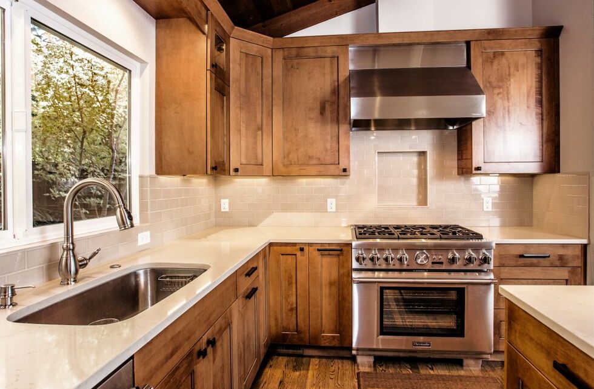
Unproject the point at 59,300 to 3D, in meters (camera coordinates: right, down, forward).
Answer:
(-0.86, 0.39, 1.23)

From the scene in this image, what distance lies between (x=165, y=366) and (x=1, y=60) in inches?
51.6

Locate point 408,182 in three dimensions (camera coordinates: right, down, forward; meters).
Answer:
(1.01, -0.11, 3.09)

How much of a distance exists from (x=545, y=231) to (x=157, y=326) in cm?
300

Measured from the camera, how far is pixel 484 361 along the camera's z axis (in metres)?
2.50

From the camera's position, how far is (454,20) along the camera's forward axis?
2.98m

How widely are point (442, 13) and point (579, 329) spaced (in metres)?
2.90

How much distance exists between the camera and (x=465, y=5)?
2967 millimetres

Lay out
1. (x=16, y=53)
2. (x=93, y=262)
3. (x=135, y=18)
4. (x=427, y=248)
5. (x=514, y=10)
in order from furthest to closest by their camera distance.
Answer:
(x=514, y=10) → (x=427, y=248) → (x=135, y=18) → (x=93, y=262) → (x=16, y=53)

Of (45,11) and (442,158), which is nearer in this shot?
(45,11)

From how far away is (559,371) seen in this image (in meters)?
0.94

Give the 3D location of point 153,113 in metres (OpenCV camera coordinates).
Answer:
(-0.93, -0.53, 2.21)

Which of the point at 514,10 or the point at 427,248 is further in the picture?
the point at 514,10

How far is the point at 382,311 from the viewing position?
7.97 ft

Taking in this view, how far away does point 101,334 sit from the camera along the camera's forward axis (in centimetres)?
89

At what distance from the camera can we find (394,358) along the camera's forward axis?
101 inches

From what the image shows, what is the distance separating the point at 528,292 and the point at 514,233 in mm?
1699

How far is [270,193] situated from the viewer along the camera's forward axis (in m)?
3.16

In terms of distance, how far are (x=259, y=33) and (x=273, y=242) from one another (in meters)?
2.00

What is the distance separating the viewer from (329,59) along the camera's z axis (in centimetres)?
276

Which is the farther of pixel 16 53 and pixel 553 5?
pixel 553 5

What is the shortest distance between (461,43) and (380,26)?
665mm

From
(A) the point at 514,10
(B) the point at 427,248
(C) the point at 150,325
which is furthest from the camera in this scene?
(A) the point at 514,10
